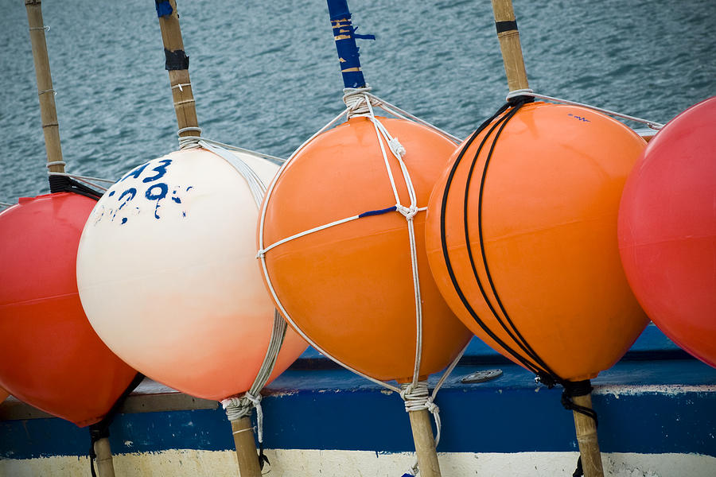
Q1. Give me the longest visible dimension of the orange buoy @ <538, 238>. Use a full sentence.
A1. From one end to the other, the orange buoy @ <538, 238> is roughly 1.1ft.

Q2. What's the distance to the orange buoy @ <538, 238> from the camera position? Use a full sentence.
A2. By my estimate, the orange buoy @ <538, 238> is 4.6ft from the camera.

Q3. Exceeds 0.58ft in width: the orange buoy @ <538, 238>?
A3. yep

